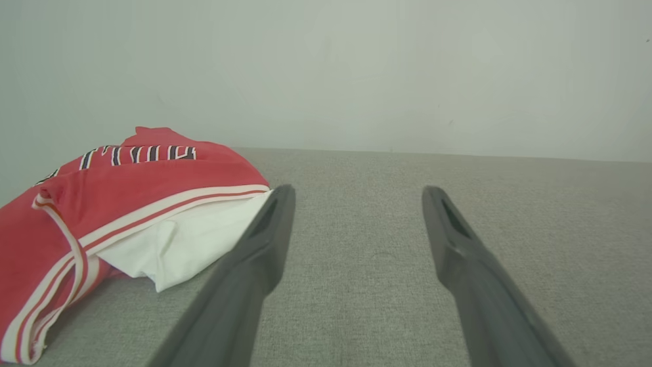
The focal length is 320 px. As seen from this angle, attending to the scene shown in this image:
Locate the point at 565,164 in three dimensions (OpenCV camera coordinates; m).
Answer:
(0.377, -0.030, 0.469)

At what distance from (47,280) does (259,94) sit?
469 mm

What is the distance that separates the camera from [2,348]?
20.2cm

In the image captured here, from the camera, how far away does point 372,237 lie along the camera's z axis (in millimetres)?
298

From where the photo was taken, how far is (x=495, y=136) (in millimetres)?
665

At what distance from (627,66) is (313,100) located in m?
0.653

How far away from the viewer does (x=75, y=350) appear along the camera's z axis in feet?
0.702

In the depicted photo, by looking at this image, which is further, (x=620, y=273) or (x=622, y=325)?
(x=620, y=273)

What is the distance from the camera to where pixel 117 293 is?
0.250m

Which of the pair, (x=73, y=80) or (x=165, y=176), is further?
(x=73, y=80)

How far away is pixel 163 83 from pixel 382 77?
1.368ft

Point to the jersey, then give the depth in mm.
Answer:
[90, 212], 250 mm

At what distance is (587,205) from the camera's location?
0.354 meters

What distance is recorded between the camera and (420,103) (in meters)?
0.634

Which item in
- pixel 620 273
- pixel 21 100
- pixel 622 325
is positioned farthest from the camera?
pixel 21 100

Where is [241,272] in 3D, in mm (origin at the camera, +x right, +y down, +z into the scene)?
(-20, 21, 76)

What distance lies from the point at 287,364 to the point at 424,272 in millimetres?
128

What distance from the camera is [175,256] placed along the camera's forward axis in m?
0.250
